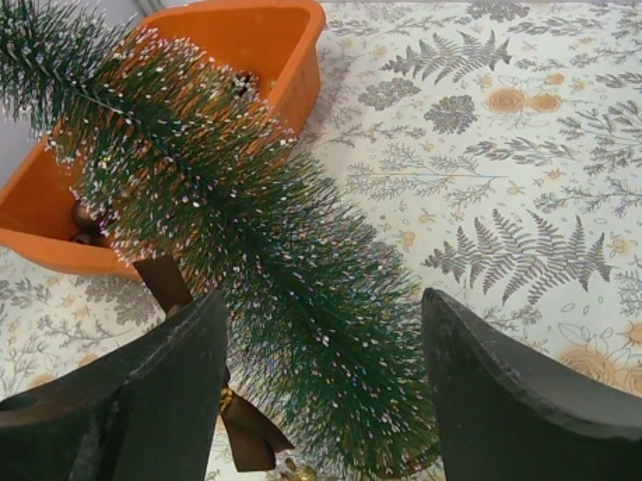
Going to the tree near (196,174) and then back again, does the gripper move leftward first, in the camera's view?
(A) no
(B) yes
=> B
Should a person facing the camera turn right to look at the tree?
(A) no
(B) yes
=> B
